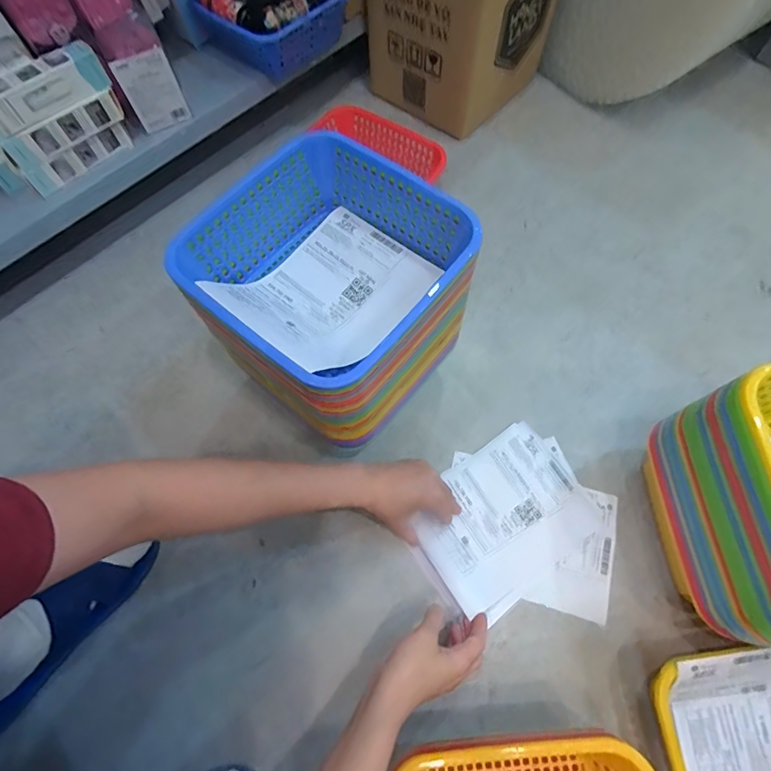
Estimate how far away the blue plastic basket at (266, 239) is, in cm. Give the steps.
Opposite edges: (403, 168), (254, 346)
Actual size ≈ 22.5 cm
Size in pixels = sqrt((403 - 254)^2 + (346 - 168)^2) = 232 px
Focal length ≈ 440 px
Distance = focal length * actual size / size in pixels = 440 * 22.5 / 232 = 42.7 cm
